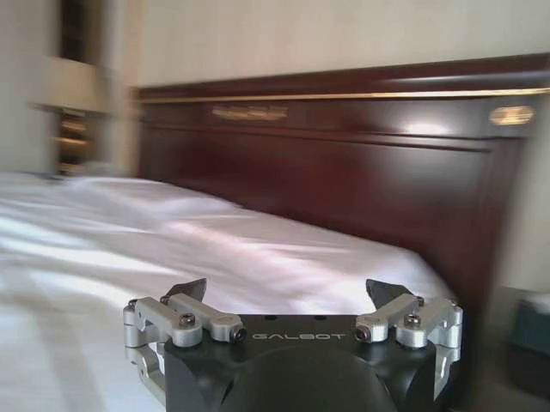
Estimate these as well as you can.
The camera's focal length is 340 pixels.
Q1. Not the pixel distance, the real one: how far is the point at (x=36, y=16) from the dark headboard at (x=344, y=172)?
(A) 11 ft
(B) 7 ft
(C) 3 ft
(D) 4 ft
A1. (A) 11 ft

Q2. How far into the scene is the dark headboard at (x=344, y=172), counting from the camera?
(A) 4 ft
(B) 5 ft
A2. (A) 4 ft

Q3. Any idea how far the point at (x=175, y=34) is from the point at (x=59, y=46)?
A3. 6 ft.

Q4. Is the point at (x=92, y=124) at a shallower depth than the point at (x=175, y=34)?
(A) Yes
(B) No
A4. (B) No

Q5. Report the depth value at the point at (x=75, y=116).
(A) 3 ft
(B) 7 ft
A5. (B) 7 ft

Q6. How much distance lies between the point at (x=181, y=93) and the point at (x=305, y=290), point to point?
(A) 2 ft
(B) 4 ft
(C) 3 ft
(D) 7 ft
A6. (B) 4 ft

Q7. What's the z-distance of the point at (x=305, y=290) from the camera?
(A) 2 ft
(B) 1 ft
A7. (A) 2 ft

